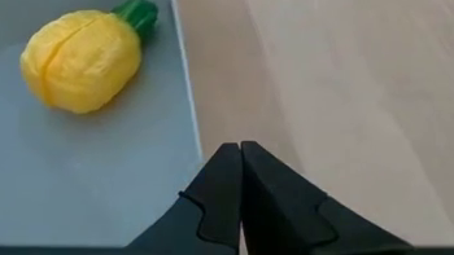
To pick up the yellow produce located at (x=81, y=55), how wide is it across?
Roughly 2.3 in.
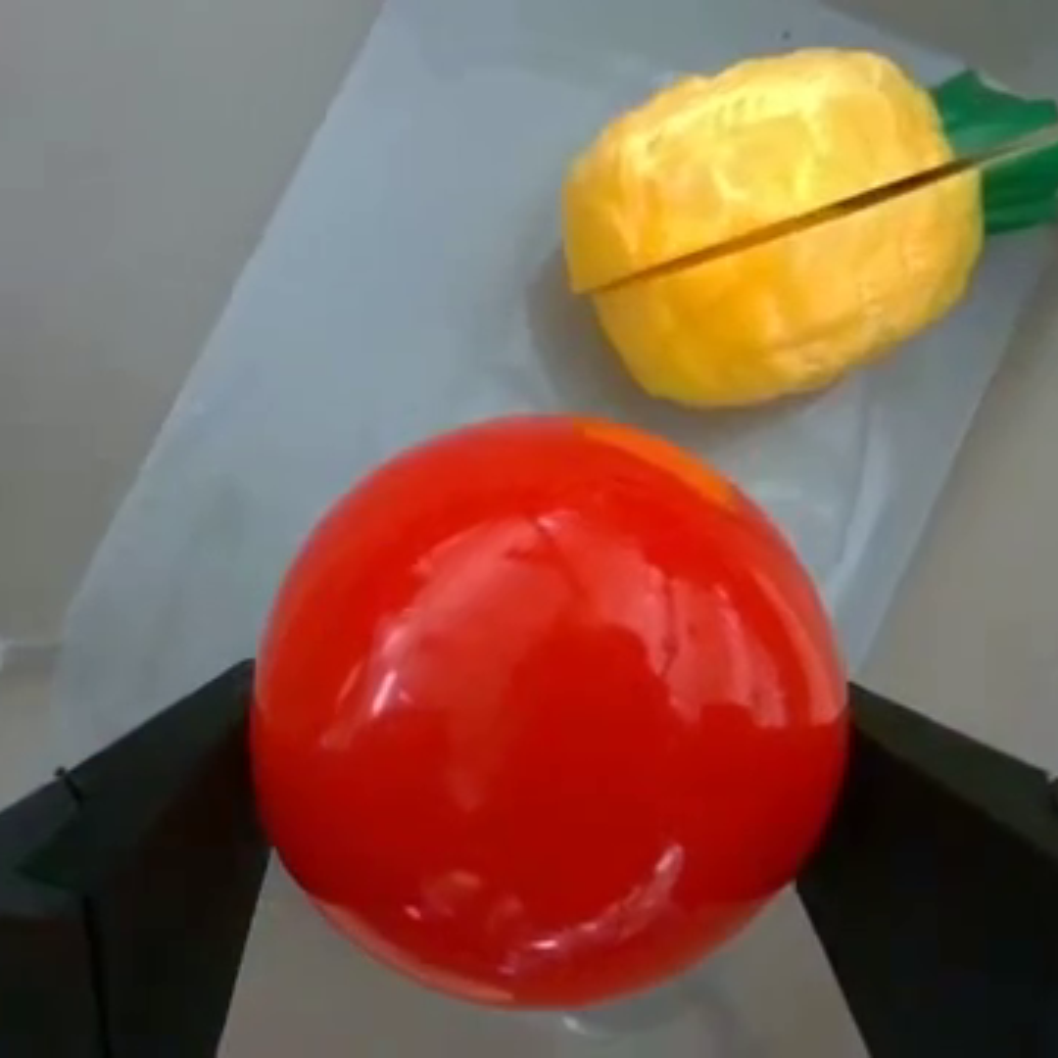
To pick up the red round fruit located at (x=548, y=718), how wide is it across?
Roughly 2.0 in.
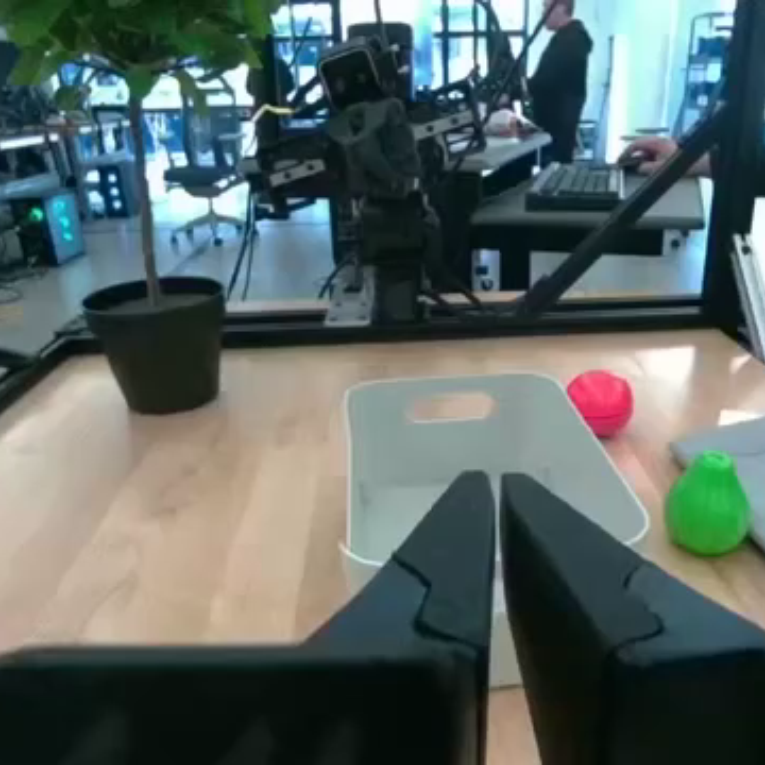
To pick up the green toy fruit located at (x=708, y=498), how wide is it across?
Roughly 1.7 in.
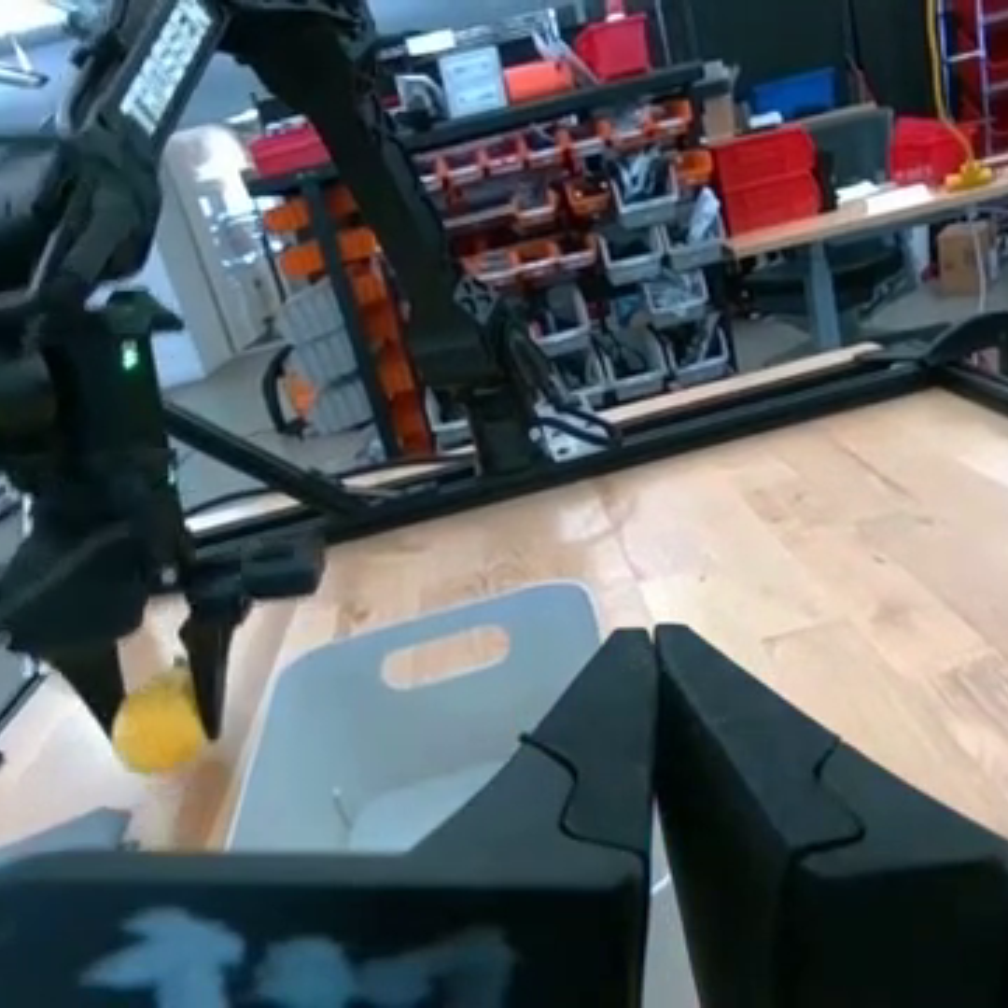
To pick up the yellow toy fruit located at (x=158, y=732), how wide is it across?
Roughly 1.6 in.
